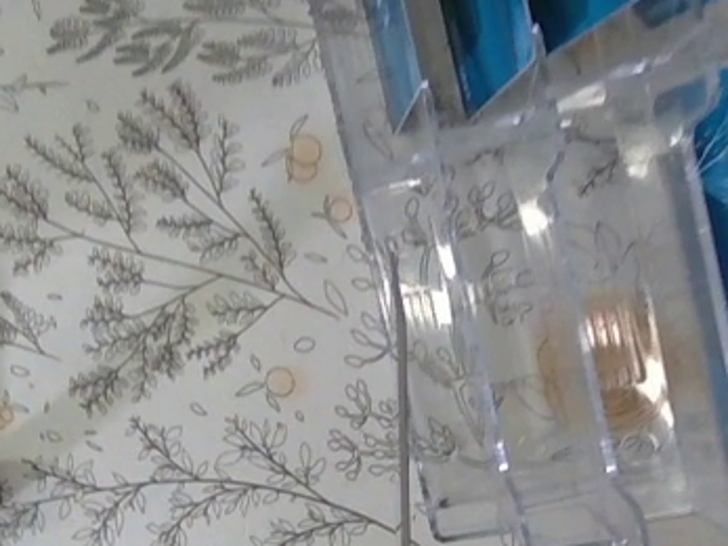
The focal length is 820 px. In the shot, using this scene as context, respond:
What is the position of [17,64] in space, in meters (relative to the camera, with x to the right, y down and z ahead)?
(-0.108, -0.064, 0.264)

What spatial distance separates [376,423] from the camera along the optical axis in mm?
244

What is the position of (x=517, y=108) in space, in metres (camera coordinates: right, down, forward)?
(0.034, -0.037, 0.185)

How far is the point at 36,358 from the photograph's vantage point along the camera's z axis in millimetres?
265

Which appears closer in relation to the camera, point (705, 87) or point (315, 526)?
point (705, 87)

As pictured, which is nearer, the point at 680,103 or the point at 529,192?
the point at 680,103

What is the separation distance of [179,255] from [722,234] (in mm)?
160

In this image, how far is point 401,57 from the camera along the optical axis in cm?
23.0

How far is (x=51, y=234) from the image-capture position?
10.35 inches

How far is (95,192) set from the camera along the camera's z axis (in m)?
0.26

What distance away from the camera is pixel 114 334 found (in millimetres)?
260

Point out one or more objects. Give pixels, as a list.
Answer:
- clear plastic rack (561, 425)
- single card (403, 444)

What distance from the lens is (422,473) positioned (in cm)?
24.1

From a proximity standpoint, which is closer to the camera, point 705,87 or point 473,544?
point 705,87

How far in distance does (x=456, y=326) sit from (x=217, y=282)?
7.4 centimetres

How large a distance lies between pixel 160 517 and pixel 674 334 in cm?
16.6

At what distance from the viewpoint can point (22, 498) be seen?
10.50 inches

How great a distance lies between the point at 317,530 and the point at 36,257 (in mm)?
123
